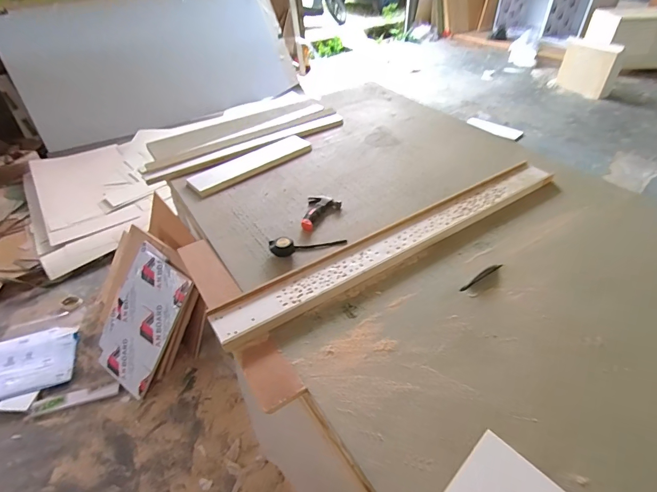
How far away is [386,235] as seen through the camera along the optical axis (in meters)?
1.04

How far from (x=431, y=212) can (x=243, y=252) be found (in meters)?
0.56

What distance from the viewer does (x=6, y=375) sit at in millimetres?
1556

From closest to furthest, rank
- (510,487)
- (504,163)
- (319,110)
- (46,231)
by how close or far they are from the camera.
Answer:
(510,487)
(504,163)
(319,110)
(46,231)

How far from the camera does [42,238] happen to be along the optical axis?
6.855 ft

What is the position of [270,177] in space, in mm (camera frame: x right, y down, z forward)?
(-202, -241, 1295)

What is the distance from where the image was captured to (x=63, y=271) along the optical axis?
6.577 ft

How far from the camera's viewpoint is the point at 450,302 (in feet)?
2.87

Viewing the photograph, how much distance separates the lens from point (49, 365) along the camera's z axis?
5.324 ft

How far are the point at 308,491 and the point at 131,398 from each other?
0.81 m

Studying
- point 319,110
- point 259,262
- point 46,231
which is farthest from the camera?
point 46,231

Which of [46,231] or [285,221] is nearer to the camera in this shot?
[285,221]

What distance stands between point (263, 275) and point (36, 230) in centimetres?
190.5

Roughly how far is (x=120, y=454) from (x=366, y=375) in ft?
3.86

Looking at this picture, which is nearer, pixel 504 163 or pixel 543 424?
pixel 543 424

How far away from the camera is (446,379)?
72.9 cm

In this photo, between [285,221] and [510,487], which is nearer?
[510,487]

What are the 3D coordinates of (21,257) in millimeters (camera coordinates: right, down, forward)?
(-1698, 63, 2052)

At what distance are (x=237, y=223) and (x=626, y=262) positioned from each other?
3.279ft

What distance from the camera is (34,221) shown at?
2.17 meters

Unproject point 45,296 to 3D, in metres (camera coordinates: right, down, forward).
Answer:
(-1.469, 0.264, 1.929)

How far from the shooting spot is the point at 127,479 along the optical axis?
4.273 ft

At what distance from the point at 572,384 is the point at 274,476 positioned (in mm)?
1020
